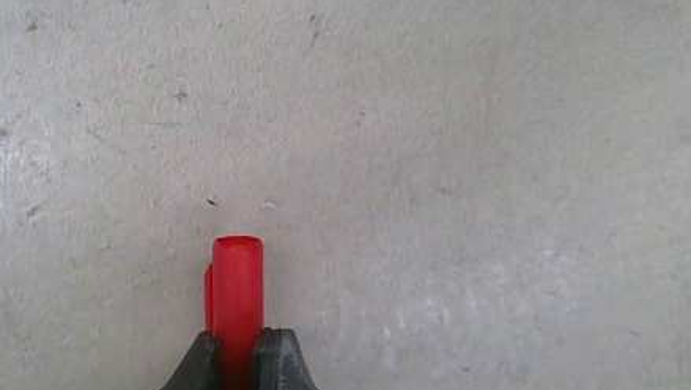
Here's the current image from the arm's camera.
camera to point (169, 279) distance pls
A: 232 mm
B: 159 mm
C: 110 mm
B: 159 mm

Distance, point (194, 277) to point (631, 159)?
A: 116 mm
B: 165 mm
A: 116 mm

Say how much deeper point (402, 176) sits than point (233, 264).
31 mm.

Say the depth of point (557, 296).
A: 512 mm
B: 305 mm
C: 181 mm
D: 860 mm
C: 181 mm

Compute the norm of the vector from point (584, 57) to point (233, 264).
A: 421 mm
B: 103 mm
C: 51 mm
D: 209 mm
B: 103 mm

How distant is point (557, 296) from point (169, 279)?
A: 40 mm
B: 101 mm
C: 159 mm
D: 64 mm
B: 101 mm

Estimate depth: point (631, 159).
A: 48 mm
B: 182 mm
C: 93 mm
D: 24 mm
B: 182 mm

